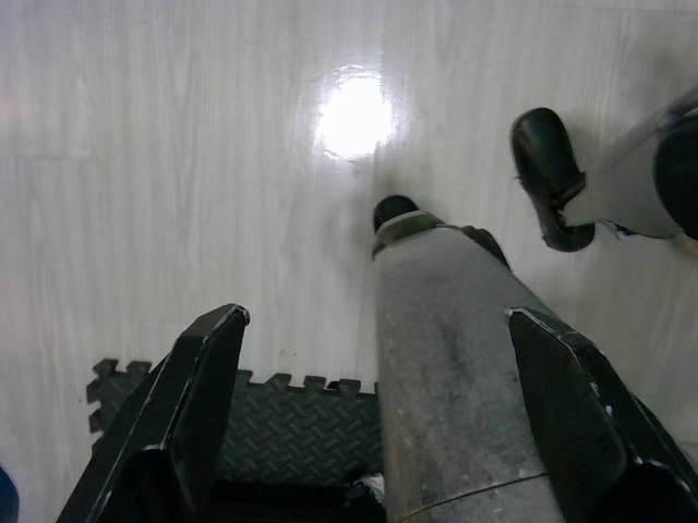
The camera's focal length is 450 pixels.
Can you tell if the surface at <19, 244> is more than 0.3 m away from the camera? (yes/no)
Yes.
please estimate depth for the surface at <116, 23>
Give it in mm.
574 mm.
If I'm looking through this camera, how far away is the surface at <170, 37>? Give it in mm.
578 mm from the camera.
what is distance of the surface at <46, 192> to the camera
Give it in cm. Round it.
Around 64 cm.
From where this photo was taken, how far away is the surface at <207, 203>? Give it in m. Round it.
0.62 m or so.
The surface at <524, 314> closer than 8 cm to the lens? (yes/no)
No.
